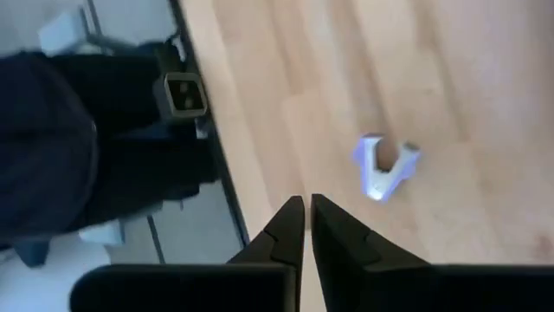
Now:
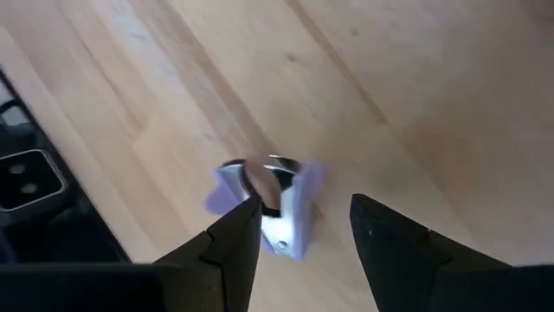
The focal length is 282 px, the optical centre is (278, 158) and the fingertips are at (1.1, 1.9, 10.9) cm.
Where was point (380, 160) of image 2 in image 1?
[457, 159]
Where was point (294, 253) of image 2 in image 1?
[384, 195]
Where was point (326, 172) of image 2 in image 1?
[423, 155]
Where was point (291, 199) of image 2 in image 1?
[401, 165]
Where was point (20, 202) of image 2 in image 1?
[182, 110]
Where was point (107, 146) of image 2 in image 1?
[256, 95]
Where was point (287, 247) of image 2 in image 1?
[380, 191]
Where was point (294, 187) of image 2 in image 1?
[411, 159]
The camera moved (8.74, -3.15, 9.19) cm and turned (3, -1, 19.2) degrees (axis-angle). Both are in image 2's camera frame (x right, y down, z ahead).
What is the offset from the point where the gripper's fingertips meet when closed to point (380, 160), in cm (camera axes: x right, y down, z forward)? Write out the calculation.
In image 1: (457, 159)
Lens distortion: small
With the camera's turn undone = (457, 159) rotated by (-3, 1, -19.2) degrees = (456, 113)
Parallax in x = 456 - 380 = 76 px
Pixels from centre = 456 - 278 = 178 px
Depth = (focal length · move right - pixels from centre · move ahead) / parallax = (282 · 8.74 - 178 · 9.19) / 76 = (2464.68 - 1635.82) / 76 = 828.86 / 76 = 10.9 cm
Right of the camera = (x - centre x) · depth / focal length = (380 - 278) · 10.9 / 282 = 3.9 cm
Down from the camera = (y - centre y) · depth / focal length = (160 - 158) · 10.9 / 282 = 0.1 cm
Offset = (right, down, depth) - fingertips = (3.9, 0.1, 10.9) - (1.1, 1.9, 10.9) = (2.8, -1.8, 0.0) cm
Between the fingers? maybe
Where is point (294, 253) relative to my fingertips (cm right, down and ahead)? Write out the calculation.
In image 1: (384, 195)
Lens distortion: small
With the camera's turn undone = (384, 195) rotated by (-3, 1, -19.2) degrees = (399, 172)
Parallax in x = 399 - 294 = 105 px
Pixels from centre = 399 - 278 = 121 px
Depth = (focal length · move right - pixels from centre · move ahead) / parallax = (282 · 8.74 - 121 · 9.19) / 105 = (2464.68 - 1111.99) / 105 = 1352.69 / 105 = 12.9 cm
Right of the camera = (x - centre x) · depth / focal length = (294 - 278) · 12.9 / 282 = 0.7 cm
Down from the camera = (y - centre y) · depth / focal length = (253 - 158) · 12.9 / 282 = 4.3 cm
Offset = (right, down, depth) - fingertips = (0.7, 4.3, 12.9) - (1.1, 1.9, 10.9) = (-0.4, 2.4, 2.0) cm
Between the fingers? no
